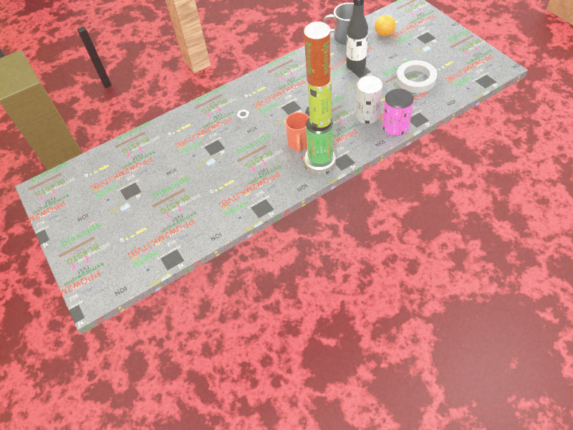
<question>Looking at this photo, what's the depth of the can at pixel (368,99) (feet)?</question>
<answer>4.6</answer>
<question>Let me check the distance from the can at pixel (368,99) to the bottle at pixel (357,38). [feet]</question>
<answer>0.7</answer>
<question>I'd like to know which is nearer the camera: the mug at pixel (296,135) or point (59,337).</question>
<answer>mug at pixel (296,135)</answer>
